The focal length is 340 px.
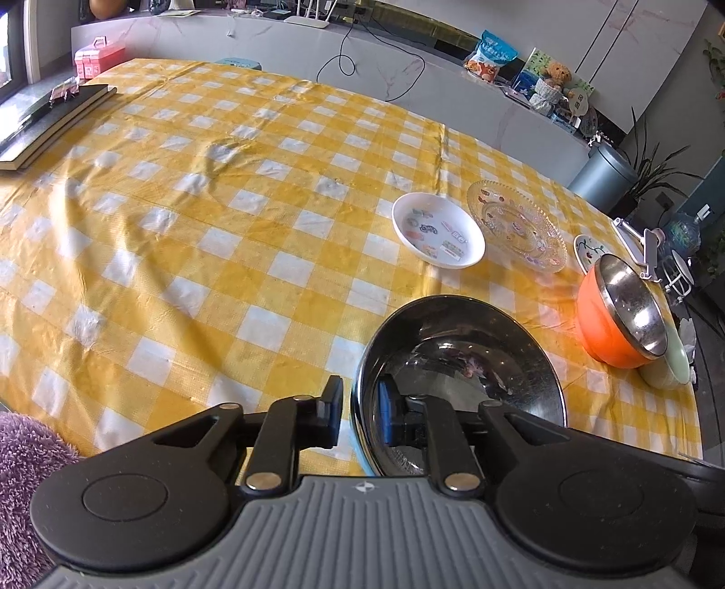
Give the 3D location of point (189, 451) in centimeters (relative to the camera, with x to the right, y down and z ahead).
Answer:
(-4.0, 3.4, 6.5)

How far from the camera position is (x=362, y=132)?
1.280 ft

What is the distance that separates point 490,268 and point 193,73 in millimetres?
523

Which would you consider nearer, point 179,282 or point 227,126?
point 179,282

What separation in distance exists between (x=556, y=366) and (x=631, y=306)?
0.13 m

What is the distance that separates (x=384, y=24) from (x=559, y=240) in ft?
4.95

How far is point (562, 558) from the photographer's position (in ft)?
0.11

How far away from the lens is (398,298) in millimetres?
258

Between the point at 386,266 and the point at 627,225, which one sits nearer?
the point at 386,266

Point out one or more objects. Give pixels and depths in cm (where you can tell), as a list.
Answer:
- pale green bowl [671,363]
- yellow checked tablecloth [227,272]: 22.8 cm
- purple rug [27,453]
- shiny steel bowl [462,354]: 19.2 cm
- white sticker plate [437,229]: 31.4 cm
- clear glass plate [517,222]

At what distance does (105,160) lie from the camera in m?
0.25

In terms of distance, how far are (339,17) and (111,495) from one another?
1.75 m

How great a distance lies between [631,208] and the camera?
1.39 metres

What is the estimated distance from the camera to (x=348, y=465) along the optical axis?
0.18 m

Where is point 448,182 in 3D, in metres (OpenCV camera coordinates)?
(0.102, -0.144, 0.378)

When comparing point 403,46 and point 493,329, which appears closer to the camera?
point 493,329

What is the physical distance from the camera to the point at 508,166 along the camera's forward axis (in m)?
0.47

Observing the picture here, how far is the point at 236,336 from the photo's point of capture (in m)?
0.20
